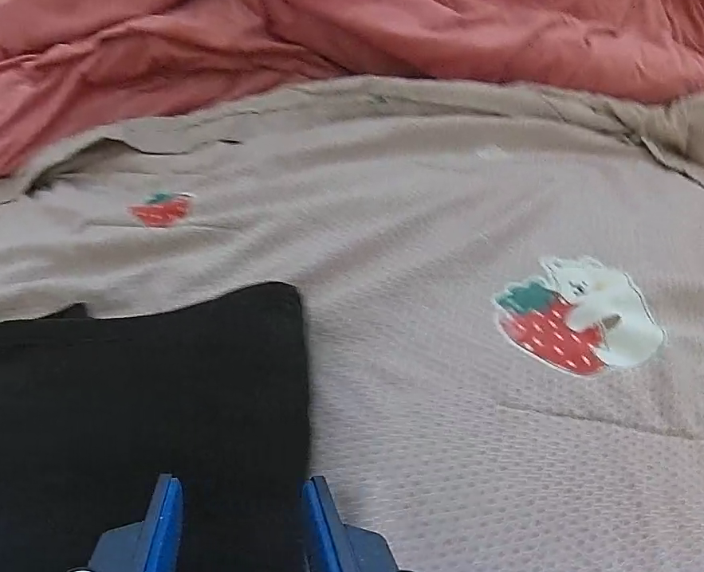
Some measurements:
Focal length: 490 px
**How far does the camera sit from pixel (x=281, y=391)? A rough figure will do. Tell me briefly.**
Roughly 0.21 metres.

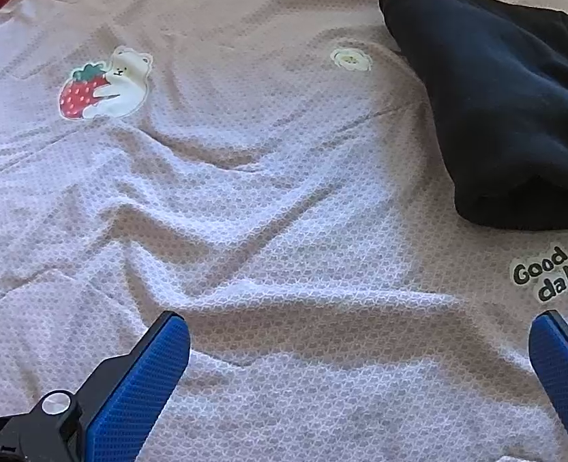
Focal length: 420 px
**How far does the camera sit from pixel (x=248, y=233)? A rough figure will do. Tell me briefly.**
Roughly 0.24 metres.

